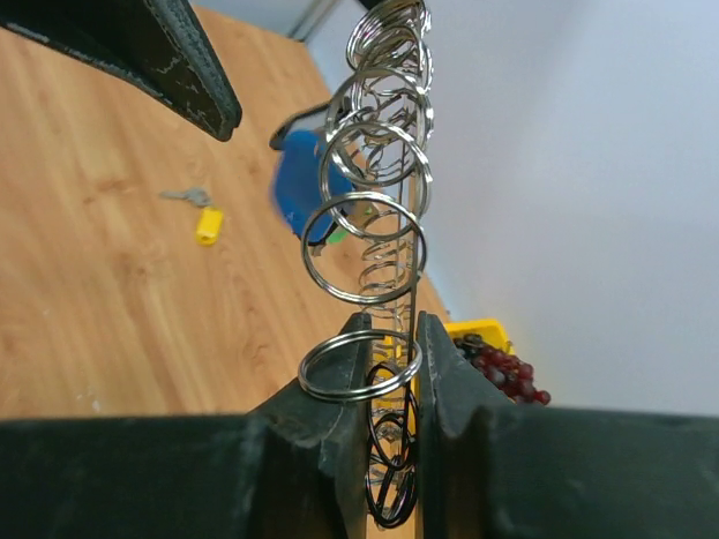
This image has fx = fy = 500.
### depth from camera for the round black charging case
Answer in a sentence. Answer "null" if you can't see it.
null

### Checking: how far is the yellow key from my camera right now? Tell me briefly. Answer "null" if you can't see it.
518mm from the camera.

